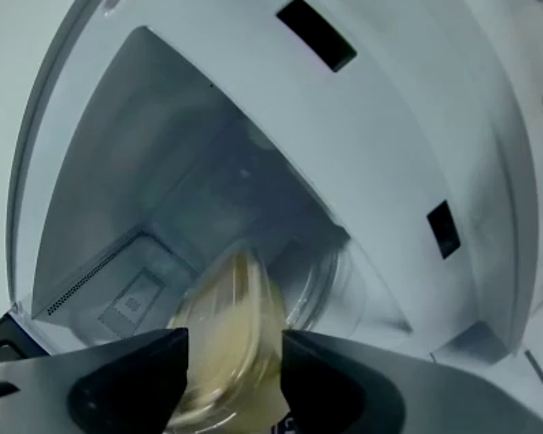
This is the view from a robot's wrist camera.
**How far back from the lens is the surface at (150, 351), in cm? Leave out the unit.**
5.7

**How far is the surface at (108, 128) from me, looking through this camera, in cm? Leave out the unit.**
7.3

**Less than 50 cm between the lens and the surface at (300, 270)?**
Yes.

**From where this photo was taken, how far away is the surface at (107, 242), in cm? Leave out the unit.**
23.2

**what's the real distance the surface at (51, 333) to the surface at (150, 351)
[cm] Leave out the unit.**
21.3

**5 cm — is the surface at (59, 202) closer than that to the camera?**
No.

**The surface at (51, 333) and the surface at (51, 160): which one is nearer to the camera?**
surface at (51, 160)

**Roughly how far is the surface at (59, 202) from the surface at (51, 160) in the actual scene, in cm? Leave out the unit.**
2.8

